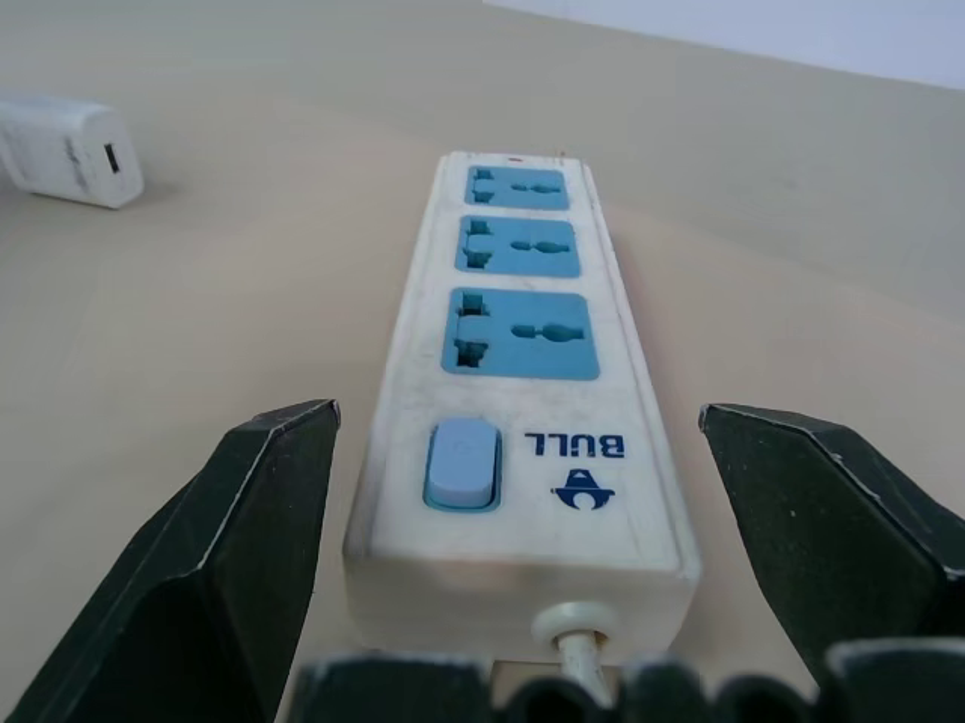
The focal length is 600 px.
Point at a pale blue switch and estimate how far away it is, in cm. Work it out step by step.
Pixel: (460, 464)
Opposite edges: (426, 461), (500, 467)
Apparent size = √((500 − 426)² + (467 − 461)²) = 74 px
Real size ≈ 1.3 cm
Depth = focal length × real size ÷ apparent size = 600 × 1.3 ÷ 74 = 10.5 cm
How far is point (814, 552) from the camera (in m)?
0.074
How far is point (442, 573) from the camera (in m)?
0.090
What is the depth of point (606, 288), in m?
0.163
